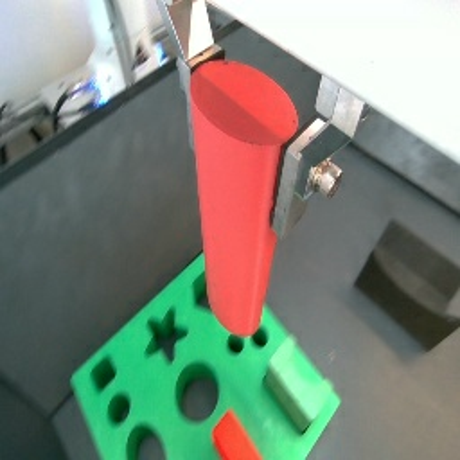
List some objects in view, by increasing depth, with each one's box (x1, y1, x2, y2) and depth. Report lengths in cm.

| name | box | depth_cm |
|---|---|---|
| red block | [190, 61, 298, 336] | 11.9 |
| red block | [212, 410, 262, 460] | 26.3 |
| light green block | [264, 336, 334, 433] | 28.2 |
| green board with holes | [72, 255, 340, 460] | 34.2 |
| black block | [356, 221, 460, 349] | 44.6 |

